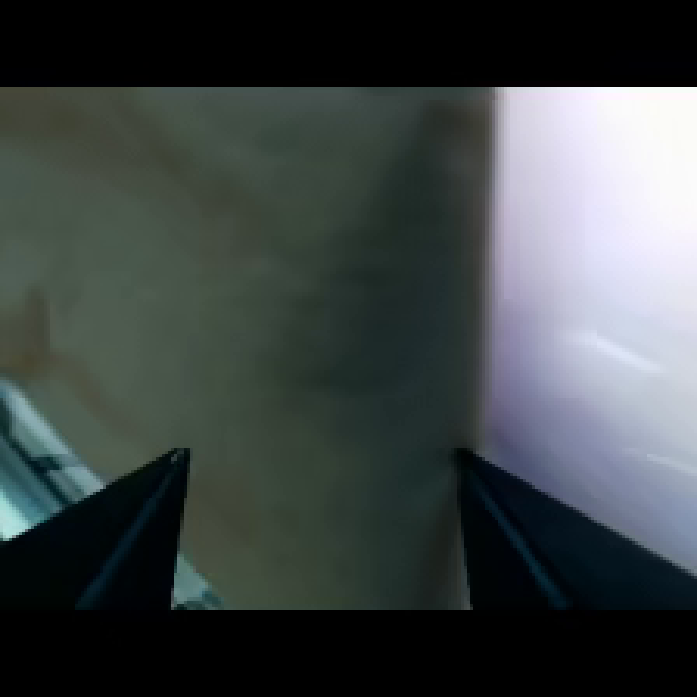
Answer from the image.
1. How far is the point at (x=605, y=561) from me, looking through this camera, in centimeters?
From where the picture was taken, the point at (x=605, y=561) is about 11.1 centimetres away.
2. What is the depth value of the point at (x=480, y=443), in centimeters?
From the lens, the point at (x=480, y=443) is about 20.3 centimetres away.
3. What's the camera's distance to the point at (x=524, y=527), in centimeters?
The point at (x=524, y=527) is at a depth of 12.6 centimetres.
4. Is it the case that the point at (x=119, y=493) lies farther from the camera than the point at (x=462, y=465)? Write 1 for yes and 0 for no.
0
5. Is the separation between the point at (x=175, y=518) and the camera under 7.1 centimetres? Write 1 for yes and 0 for no.
0
6. In this image, is the point at (x=539, y=499) over 24 centimetres away from the camera? Write 1 for yes and 0 for no.
0
